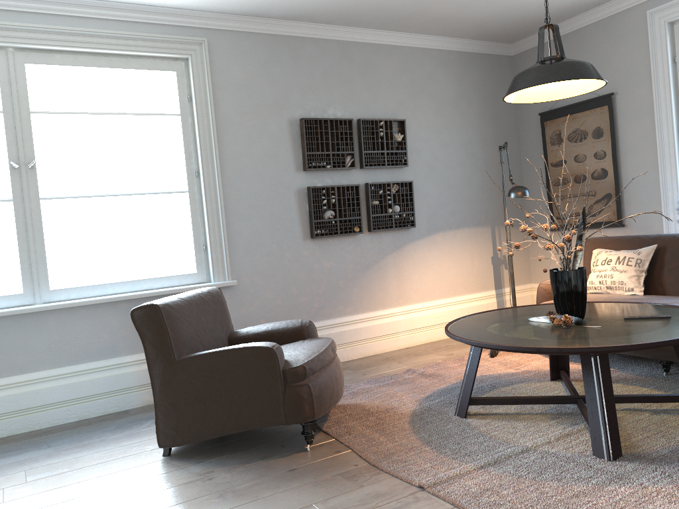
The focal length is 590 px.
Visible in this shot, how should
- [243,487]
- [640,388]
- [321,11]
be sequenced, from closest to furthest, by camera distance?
[243,487] → [640,388] → [321,11]

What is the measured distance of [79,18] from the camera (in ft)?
12.8

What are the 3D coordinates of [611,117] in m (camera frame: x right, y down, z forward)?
(2.30, -1.13, 4.98)

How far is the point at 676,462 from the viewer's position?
2352mm

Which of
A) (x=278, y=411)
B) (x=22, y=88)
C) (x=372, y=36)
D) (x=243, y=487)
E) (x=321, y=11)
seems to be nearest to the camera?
(x=243, y=487)

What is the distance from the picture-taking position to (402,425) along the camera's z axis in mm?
3089

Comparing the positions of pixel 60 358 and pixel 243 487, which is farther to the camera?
pixel 60 358

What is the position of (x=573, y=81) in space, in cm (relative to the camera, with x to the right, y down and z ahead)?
(124, -90, 312)

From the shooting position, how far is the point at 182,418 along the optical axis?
115 inches

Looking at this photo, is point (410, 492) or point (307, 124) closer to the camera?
point (410, 492)

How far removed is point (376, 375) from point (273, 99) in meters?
2.26

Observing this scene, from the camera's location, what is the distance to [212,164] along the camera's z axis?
14.2ft

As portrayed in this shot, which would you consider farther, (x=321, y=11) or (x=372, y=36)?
(x=372, y=36)

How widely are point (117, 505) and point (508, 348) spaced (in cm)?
180

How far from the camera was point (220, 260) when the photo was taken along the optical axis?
4.34m

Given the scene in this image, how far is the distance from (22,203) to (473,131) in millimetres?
3879

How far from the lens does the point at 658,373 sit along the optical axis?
3.60m

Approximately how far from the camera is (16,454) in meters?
3.25

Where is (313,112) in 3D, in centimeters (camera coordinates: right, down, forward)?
(-21, -112, 477)

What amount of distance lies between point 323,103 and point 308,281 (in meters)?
1.46

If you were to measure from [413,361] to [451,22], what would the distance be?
2.85 m

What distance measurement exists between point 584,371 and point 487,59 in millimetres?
3974

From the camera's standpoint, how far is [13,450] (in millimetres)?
3337
